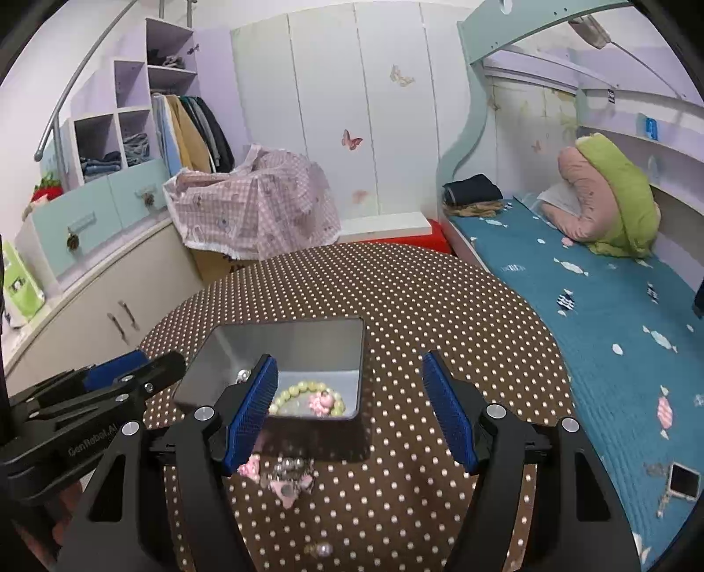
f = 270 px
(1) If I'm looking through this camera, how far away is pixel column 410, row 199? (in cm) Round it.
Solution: 164 cm
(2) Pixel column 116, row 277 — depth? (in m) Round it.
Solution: 0.68 m
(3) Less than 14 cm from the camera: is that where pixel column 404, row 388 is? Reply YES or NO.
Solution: NO
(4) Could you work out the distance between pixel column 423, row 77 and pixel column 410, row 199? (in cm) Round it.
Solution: 82 cm
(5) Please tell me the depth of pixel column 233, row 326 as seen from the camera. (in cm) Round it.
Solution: 24 cm
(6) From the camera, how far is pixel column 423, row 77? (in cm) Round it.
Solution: 119 cm
